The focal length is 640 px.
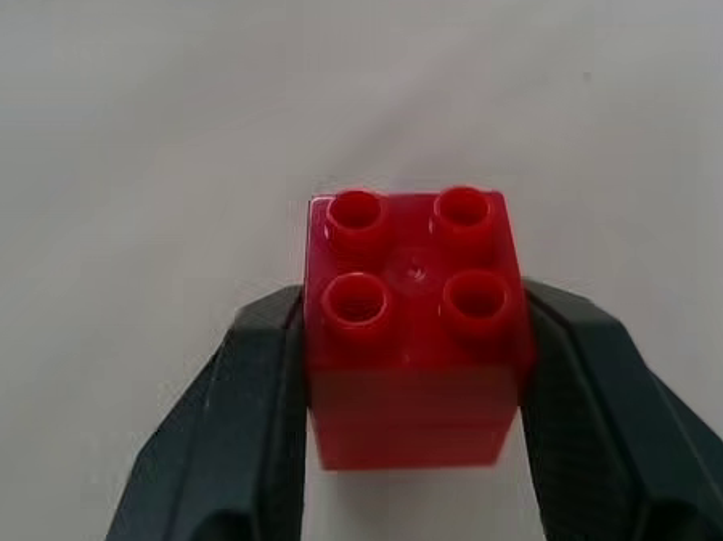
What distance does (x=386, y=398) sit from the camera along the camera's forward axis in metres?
0.087

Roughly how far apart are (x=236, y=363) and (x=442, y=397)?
3.0cm

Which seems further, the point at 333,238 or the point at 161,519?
the point at 333,238

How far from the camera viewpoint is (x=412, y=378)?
81 mm

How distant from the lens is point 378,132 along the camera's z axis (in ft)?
0.519

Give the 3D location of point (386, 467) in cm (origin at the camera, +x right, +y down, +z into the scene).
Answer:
(0.4, 3.2, 10.3)

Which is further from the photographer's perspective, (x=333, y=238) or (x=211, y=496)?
(x=333, y=238)

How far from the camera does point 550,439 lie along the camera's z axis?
75 mm

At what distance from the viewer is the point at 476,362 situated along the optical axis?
0.259 ft

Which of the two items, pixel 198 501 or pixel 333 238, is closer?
pixel 198 501

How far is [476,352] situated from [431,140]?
0.291ft

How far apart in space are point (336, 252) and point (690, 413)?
4.8 centimetres

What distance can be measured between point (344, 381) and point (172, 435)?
0.96 inches

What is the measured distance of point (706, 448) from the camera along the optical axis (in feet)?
0.201

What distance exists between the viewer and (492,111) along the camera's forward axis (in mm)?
162

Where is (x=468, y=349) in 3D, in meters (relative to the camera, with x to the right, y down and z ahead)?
(0.013, 0.010, 0.080)

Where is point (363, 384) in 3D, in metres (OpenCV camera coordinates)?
(0.000, 0.015, 0.083)

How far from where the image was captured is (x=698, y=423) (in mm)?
63

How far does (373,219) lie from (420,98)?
0.083 meters

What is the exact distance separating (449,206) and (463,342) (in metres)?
0.021

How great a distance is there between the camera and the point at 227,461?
6.1cm
